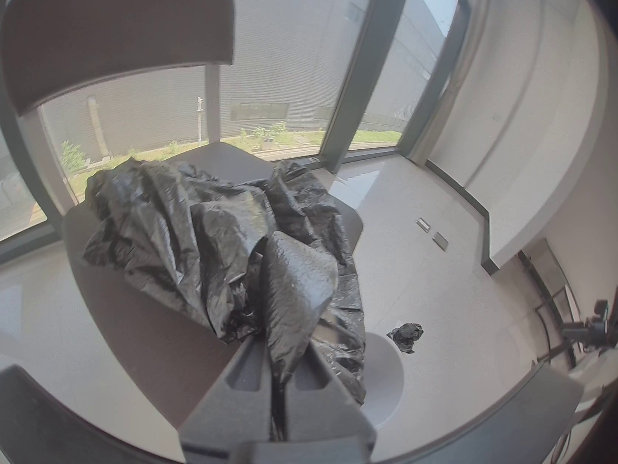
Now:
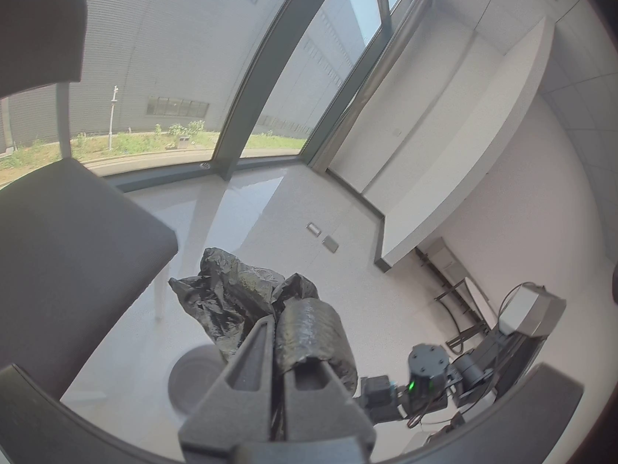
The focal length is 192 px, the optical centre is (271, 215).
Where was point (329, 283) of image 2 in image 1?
[441, 281]
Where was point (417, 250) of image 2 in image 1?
[521, 252]
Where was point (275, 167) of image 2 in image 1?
[376, 160]
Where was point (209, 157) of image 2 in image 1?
[315, 152]
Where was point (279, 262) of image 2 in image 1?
[393, 255]
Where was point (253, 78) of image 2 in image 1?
[356, 68]
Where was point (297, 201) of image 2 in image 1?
[403, 194]
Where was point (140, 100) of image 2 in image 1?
[256, 96]
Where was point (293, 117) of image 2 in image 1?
[391, 106]
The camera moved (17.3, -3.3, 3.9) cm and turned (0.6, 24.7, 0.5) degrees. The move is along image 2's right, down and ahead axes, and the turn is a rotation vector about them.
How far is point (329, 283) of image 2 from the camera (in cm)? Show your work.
In image 1: (441, 281)
Lens distortion: too large to triangulate
Depth by eye ≈ 107.6 cm
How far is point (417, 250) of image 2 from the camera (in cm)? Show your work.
In image 1: (521, 252)
Lens distortion: too large to triangulate
Depth by eye ≈ 227.7 cm
